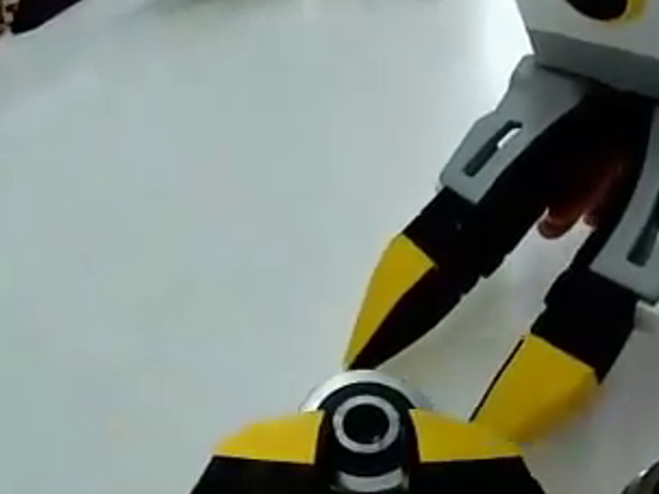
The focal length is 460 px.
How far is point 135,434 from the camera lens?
14.7 centimetres

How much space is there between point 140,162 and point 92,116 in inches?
4.49

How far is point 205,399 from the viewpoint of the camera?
0.517 feet

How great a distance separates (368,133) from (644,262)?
20.5 cm

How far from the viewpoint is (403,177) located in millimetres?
246

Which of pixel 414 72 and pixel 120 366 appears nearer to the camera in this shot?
pixel 120 366

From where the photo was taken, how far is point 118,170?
275 mm

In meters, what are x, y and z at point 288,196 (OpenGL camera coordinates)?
(-0.022, 0.026, -0.240)

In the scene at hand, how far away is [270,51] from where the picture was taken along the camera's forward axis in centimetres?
41.6

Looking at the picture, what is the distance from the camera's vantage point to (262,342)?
17.5 centimetres

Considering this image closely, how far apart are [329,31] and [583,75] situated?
376 millimetres

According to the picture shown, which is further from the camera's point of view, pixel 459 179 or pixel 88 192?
pixel 88 192

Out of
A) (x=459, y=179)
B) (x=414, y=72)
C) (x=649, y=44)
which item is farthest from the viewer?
(x=414, y=72)

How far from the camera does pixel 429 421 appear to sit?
104 mm

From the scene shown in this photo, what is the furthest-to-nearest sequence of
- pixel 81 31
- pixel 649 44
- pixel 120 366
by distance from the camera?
1. pixel 81 31
2. pixel 120 366
3. pixel 649 44

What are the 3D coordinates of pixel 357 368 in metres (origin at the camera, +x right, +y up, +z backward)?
(0.009, -0.041, -0.151)

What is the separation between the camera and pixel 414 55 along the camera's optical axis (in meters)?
0.384

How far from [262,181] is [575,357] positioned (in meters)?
0.190

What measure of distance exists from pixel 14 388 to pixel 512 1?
2.269 feet

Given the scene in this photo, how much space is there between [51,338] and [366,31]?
16.09 inches

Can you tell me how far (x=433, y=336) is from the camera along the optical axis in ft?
0.561

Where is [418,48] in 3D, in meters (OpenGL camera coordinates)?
(0.081, 0.185, -0.397)
